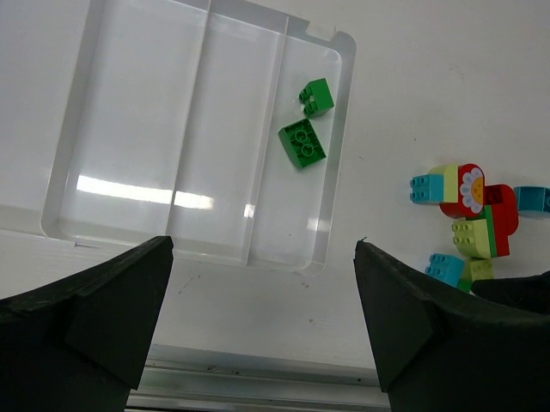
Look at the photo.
closer: point <168, 192> or point <530, 205>: Point <168, 192>
camera proximity point <493, 45> vs point <97, 236>: Point <97, 236>
point <364, 128> depth value: 39.9 cm
